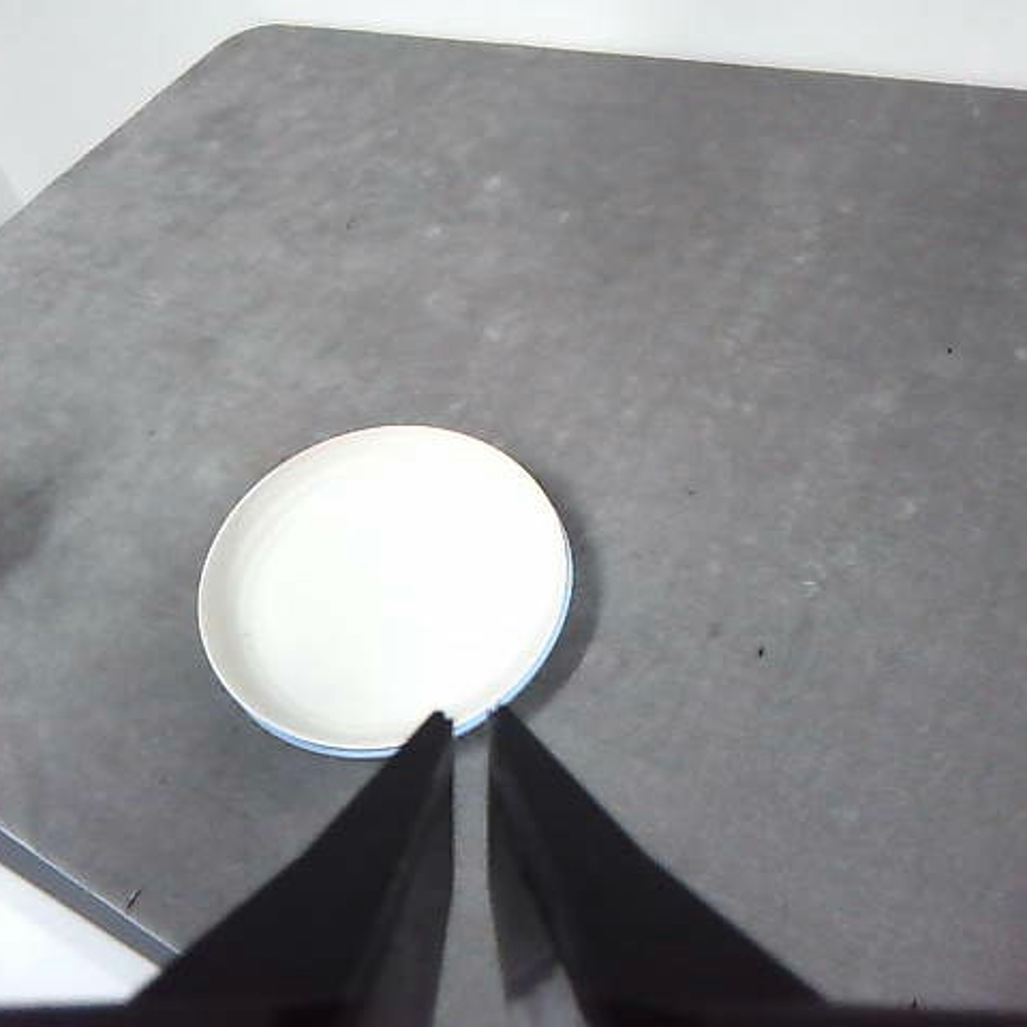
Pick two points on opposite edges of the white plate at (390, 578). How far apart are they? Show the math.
Physical span ≈ 20.6 cm
Edge pixels: (203, 642), (566, 535)
Span in the image = √((566 - 203)² + (642 - 535)²) = 378 px
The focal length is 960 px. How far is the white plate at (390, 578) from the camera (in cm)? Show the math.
Distance from the camera = focal length · physical span / span in the image = 960 · 20.6 / 378 = 52.3 cm
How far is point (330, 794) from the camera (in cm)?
48.1
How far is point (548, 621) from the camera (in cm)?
49.9
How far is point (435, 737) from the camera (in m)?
0.111
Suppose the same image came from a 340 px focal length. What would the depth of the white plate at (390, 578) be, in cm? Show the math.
Distance from the camera = focal length · physical span / span in the image = 340 · 20.6 / 378 = 18.5 cm
